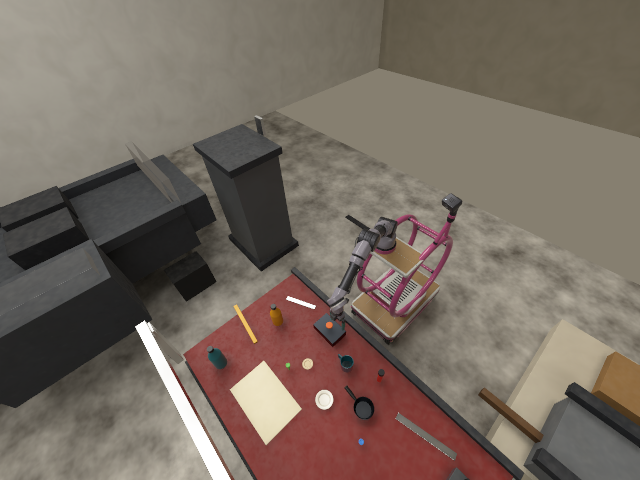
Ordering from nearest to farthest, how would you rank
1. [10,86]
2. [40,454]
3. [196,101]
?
[40,454]
[10,86]
[196,101]

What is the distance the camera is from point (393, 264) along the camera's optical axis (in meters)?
2.043

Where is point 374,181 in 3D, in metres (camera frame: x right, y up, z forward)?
(0.815, 0.875, 4.363)

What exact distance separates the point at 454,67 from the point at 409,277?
631.5 centimetres

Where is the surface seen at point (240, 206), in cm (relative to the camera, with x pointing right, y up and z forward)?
(-74.2, 31.3, 272.2)

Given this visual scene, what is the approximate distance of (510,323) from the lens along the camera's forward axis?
2.753 meters

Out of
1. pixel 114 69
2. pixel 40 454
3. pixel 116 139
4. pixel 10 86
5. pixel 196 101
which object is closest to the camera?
pixel 40 454

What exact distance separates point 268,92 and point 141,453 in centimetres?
591.5

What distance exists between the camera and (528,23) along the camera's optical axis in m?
5.103

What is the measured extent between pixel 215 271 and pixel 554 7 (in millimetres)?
6686

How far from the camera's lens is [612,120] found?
495.9 cm

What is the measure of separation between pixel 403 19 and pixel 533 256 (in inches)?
243.82

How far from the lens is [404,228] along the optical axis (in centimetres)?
366.8

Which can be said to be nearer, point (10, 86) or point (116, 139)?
point (10, 86)

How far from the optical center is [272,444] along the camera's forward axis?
1489mm

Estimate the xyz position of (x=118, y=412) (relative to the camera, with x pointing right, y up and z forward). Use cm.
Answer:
(-165.6, -141.8, 239.7)

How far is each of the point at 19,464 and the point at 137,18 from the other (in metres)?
5.056

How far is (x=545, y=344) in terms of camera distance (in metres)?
2.444

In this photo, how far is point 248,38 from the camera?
5.107 meters

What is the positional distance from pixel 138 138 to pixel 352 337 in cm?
486.0

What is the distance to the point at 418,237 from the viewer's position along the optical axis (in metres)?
3.553

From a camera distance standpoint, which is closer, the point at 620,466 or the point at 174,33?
the point at 620,466

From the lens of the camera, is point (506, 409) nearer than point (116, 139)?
Yes
